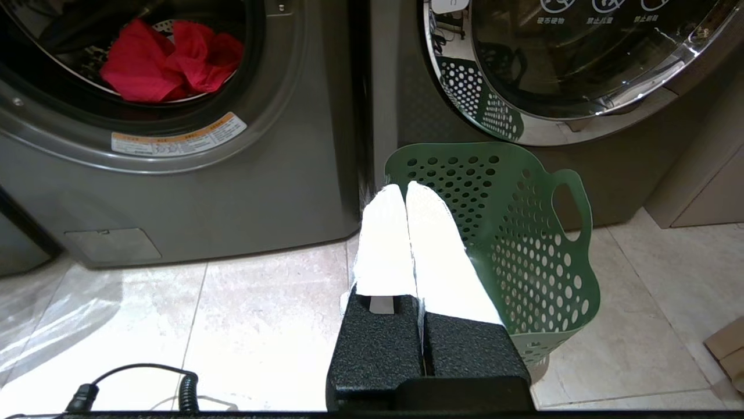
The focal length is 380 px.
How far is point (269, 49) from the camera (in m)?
0.592
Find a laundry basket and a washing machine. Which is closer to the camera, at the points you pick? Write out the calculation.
Laundry basket: pixel (494, 185), depth: about 75.3 cm
Washing machine: pixel (582, 79), depth: about 62.3 cm
Compare the depths: 62.3 < 75.3
Closer: washing machine
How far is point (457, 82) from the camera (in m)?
0.597
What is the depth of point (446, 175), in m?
0.738
